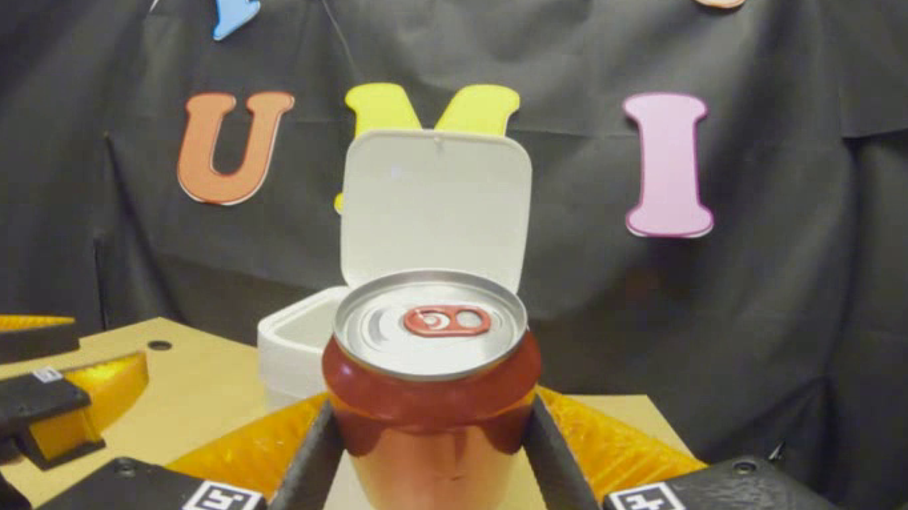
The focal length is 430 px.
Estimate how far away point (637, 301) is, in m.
0.706
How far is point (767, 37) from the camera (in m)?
0.612
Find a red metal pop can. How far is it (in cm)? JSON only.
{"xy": [430, 357], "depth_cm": 10.2}
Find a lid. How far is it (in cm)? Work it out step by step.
Position in the image: (437, 181)
Edges: (343, 206), (529, 212)
Size in the image = sqrt((529 - 343)^2 + (212 - 206)^2) = 186 px
Real size ≈ 19.1 cm
Distance = focal length * real size / size in the image = 430 * 19.1 / 186 = 44.2 cm
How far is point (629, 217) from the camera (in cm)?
70.6
